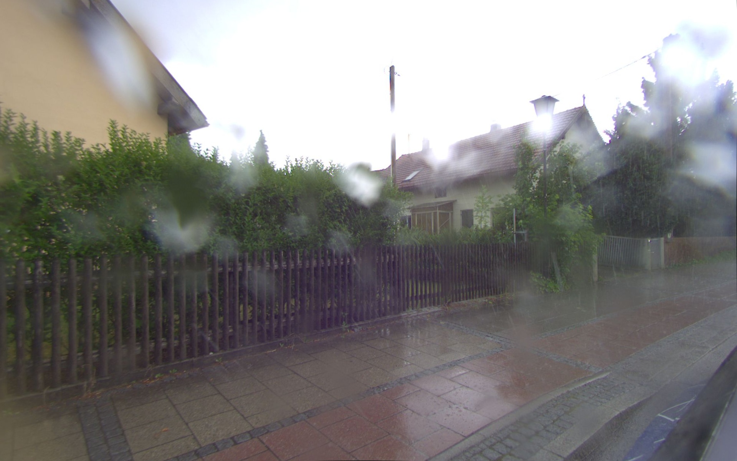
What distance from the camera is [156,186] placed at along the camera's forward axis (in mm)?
3745

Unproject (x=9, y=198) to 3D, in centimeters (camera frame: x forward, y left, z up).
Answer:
(296, 275, 21)

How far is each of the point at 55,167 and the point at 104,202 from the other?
0.47 meters

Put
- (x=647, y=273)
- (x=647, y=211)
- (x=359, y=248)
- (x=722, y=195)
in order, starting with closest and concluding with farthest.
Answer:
(x=359, y=248)
(x=647, y=273)
(x=647, y=211)
(x=722, y=195)

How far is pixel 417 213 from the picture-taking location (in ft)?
69.4

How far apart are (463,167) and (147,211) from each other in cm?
1865

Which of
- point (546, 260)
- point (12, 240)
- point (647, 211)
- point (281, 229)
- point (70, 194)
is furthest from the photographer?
point (647, 211)

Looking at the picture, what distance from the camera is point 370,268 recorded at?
5354 millimetres

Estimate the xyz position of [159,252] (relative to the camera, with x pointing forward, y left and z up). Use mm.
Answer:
(3826, 2044, -259)

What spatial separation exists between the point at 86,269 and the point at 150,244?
0.57m

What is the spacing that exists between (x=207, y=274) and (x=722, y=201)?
25.8 m

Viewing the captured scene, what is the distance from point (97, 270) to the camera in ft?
10.8

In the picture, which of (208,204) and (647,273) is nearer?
(208,204)

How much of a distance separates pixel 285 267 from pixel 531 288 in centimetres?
590

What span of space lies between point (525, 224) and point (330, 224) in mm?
5430

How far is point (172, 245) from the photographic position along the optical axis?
389 centimetres

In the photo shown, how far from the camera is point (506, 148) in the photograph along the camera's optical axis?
19531 millimetres

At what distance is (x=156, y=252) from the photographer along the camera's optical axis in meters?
3.72

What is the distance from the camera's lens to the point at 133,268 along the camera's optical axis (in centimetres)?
375

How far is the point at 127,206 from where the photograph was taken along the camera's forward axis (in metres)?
3.58

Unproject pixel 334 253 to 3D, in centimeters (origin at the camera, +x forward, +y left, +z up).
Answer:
(493, 38, -34)

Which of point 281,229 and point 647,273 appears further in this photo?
point 647,273

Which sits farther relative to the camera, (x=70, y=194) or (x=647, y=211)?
(x=647, y=211)
